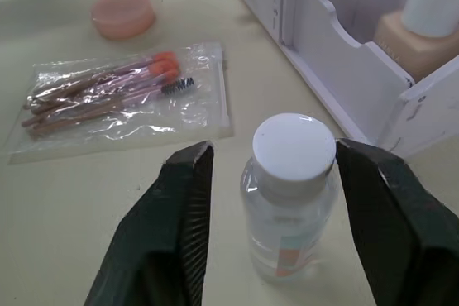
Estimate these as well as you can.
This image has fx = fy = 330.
1. Splitting the photo down the middle, which half would be safe to throw away if the beige bottle at pixel (424,36) is needed, left or right?
(1) left
(2) right
(1) left
2. Rejecting the object shown lower in the frame, which of the cap at pixel (294,146) or the beige bottle at pixel (424,36) would be chosen?
(1) the cap
(2) the beige bottle
(2) the beige bottle
